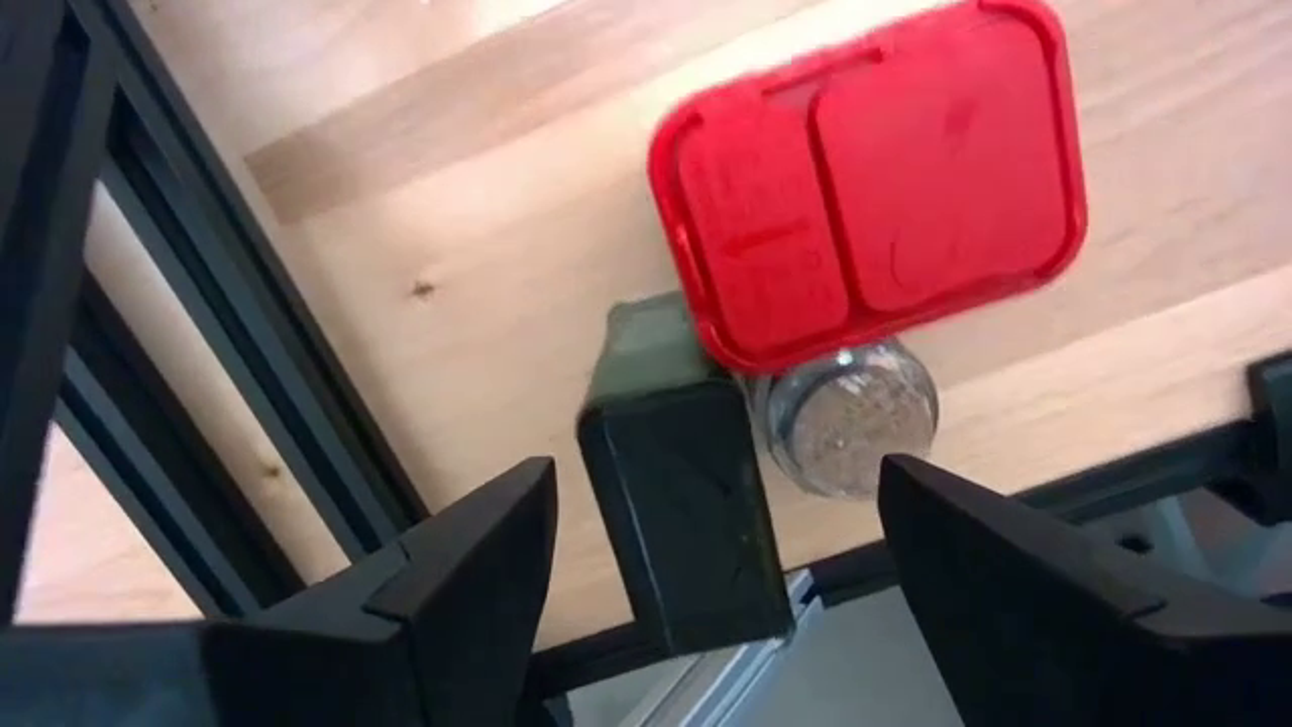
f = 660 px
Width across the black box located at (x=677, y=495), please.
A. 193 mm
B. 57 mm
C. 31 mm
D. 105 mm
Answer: C. 31 mm
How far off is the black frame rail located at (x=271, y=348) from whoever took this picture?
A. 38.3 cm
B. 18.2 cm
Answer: B. 18.2 cm
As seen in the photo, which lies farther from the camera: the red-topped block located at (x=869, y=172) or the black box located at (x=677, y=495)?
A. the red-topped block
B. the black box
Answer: B. the black box
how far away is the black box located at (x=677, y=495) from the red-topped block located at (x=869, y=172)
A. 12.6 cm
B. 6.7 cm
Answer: B. 6.7 cm
